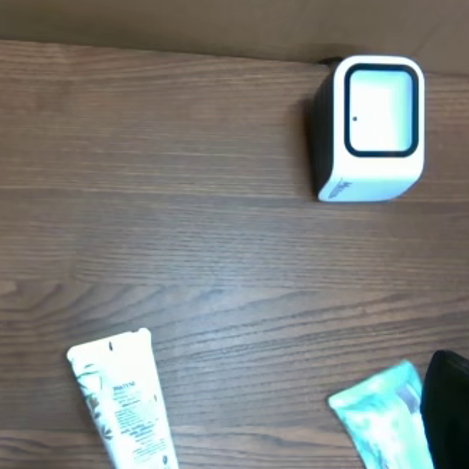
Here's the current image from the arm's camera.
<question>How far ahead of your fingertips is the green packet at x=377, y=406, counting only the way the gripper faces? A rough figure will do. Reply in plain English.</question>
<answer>About 228 millimetres along the axis.</answer>
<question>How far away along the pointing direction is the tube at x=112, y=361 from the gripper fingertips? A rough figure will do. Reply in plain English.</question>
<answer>218 millimetres in the pointing direction.</answer>
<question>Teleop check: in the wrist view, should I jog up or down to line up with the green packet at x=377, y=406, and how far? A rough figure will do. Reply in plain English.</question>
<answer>I'd say 269 millimetres down.</answer>
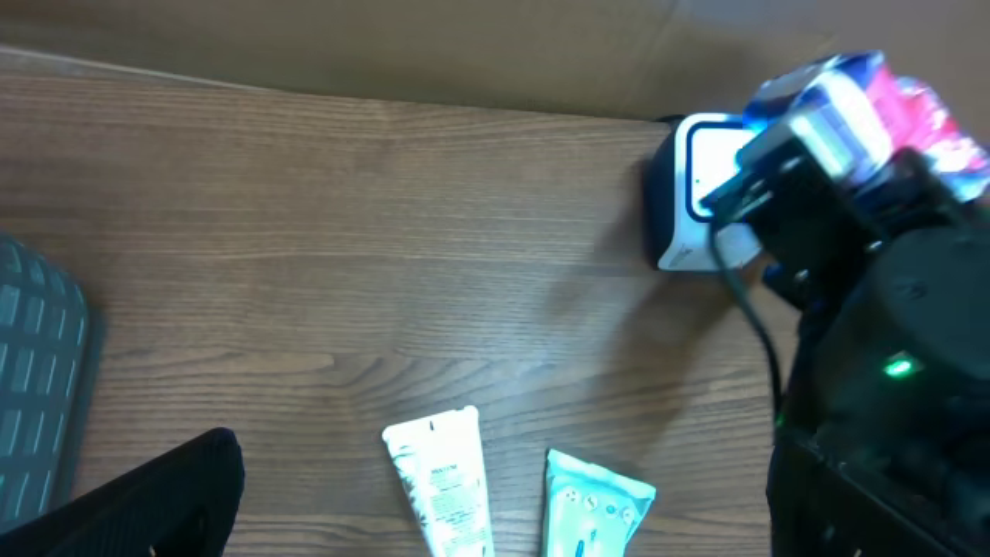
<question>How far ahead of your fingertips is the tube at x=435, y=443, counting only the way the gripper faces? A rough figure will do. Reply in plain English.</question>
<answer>About 219 millimetres along the axis.</answer>
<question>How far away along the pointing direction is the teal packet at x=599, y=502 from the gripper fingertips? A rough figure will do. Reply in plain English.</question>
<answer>202 millimetres in the pointing direction.</answer>
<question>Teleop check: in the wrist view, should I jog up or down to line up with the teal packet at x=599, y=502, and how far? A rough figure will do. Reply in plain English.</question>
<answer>I'd say 253 millimetres down.</answer>
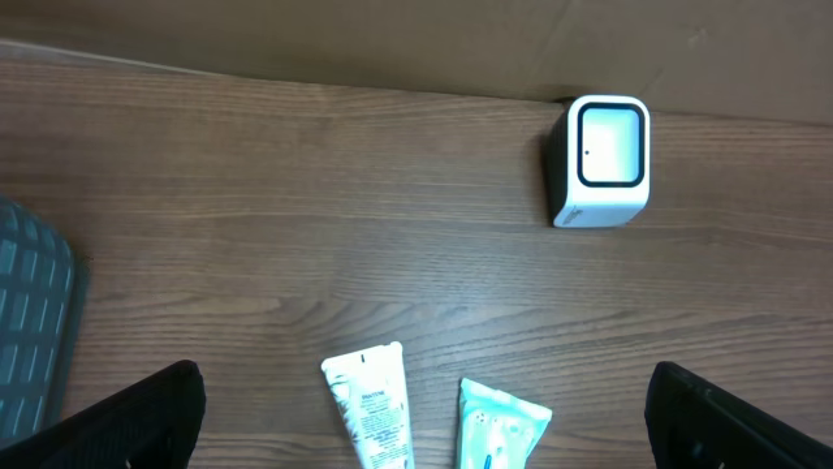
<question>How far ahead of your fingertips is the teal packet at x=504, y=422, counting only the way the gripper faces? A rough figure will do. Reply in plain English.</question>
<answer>About 202 millimetres along the axis.</answer>
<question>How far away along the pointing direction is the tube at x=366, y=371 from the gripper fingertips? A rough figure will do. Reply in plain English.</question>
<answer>220 millimetres in the pointing direction.</answer>
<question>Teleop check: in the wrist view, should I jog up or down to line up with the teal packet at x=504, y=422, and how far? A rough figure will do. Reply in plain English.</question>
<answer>I'd say 253 millimetres down.</answer>
